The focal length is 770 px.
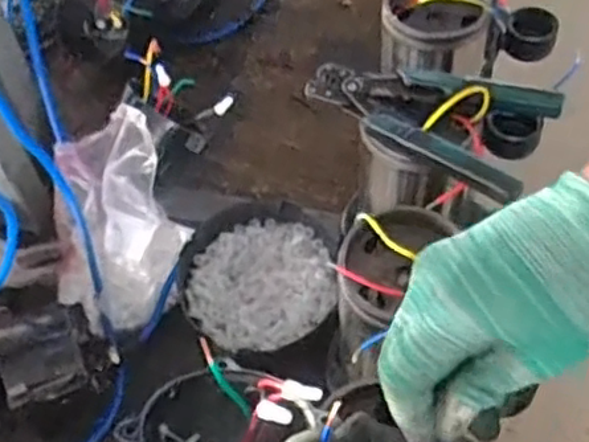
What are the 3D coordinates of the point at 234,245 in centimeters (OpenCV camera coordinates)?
(-5.5, 2.3, 71.1)

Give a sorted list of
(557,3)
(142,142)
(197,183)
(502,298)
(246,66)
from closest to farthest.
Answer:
(502,298), (142,142), (197,183), (246,66), (557,3)

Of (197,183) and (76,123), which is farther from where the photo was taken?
(76,123)

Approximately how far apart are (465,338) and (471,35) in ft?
1.239

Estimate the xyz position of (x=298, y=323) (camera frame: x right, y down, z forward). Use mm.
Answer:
(3, 89, 668)

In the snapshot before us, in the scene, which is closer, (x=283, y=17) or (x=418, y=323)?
(x=418, y=323)

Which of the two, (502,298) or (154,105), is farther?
(154,105)

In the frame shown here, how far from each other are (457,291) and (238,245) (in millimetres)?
404

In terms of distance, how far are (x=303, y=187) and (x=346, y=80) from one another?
21.5 centimetres

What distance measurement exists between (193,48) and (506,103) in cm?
45.7

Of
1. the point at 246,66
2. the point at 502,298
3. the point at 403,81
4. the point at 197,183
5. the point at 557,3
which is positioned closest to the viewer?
the point at 502,298

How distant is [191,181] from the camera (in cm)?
79.2

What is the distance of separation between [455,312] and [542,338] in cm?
3.9

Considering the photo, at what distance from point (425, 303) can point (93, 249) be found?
41.7cm

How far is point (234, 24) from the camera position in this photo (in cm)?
91.0

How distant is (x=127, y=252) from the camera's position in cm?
64.9

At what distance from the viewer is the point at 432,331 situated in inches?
13.16

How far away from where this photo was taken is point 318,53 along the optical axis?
87.0 centimetres

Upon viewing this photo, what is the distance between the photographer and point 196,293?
68.6 centimetres

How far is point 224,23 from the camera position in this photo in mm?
909

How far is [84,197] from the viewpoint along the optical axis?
2.225ft

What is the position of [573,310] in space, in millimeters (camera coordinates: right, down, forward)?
(119, 38, 326)

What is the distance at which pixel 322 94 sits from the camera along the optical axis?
1.931 ft
